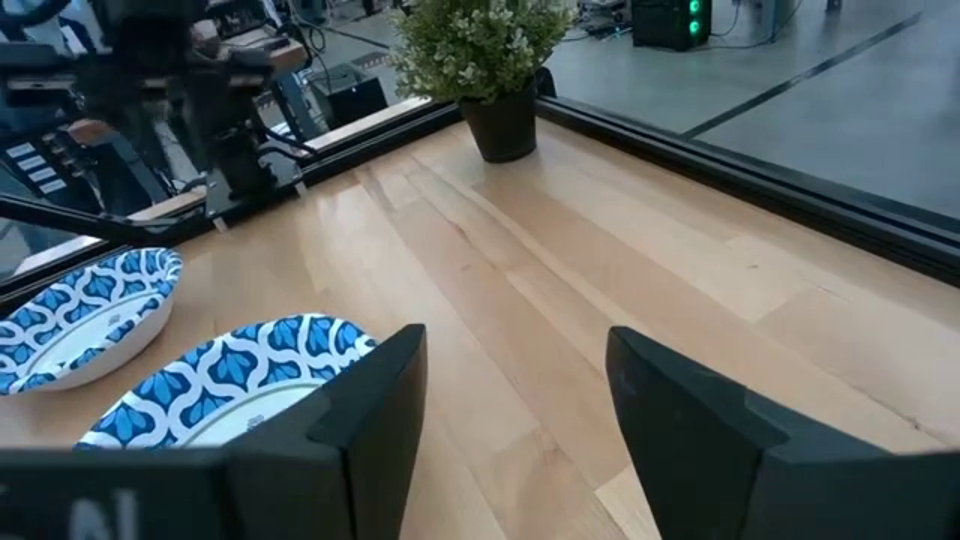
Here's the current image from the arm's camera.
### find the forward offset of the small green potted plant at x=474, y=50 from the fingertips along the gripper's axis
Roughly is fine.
39 cm

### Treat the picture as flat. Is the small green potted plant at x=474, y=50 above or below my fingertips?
above

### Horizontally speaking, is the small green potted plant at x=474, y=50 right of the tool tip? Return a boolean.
false

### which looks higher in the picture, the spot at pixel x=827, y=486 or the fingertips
the fingertips

